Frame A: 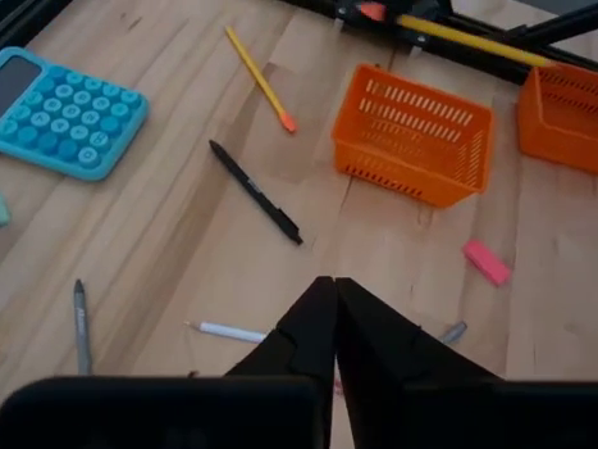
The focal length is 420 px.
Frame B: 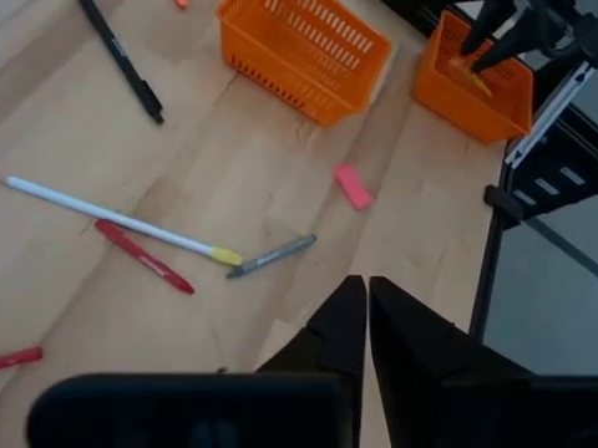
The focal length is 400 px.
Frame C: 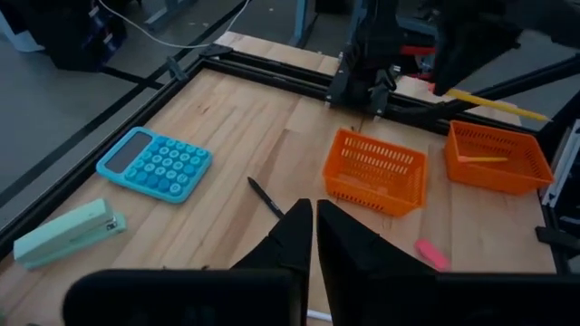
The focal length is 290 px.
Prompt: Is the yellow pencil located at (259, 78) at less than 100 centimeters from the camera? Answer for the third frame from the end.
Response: Yes.

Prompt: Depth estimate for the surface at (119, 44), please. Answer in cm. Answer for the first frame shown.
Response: 47.9 centimeters.

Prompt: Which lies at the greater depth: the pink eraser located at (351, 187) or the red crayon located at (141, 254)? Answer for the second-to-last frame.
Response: The pink eraser.

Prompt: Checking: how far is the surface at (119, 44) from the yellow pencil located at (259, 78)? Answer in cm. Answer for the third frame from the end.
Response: 16.6 centimeters.

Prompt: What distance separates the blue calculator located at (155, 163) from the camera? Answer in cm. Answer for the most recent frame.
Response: 46.8 centimeters.

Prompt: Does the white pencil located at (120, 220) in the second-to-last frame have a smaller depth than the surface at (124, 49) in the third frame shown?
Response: Yes.

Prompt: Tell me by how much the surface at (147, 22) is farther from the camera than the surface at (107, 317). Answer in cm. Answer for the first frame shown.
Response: 16.4 centimeters.

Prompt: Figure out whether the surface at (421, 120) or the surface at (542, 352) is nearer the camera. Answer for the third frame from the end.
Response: The surface at (542, 352).

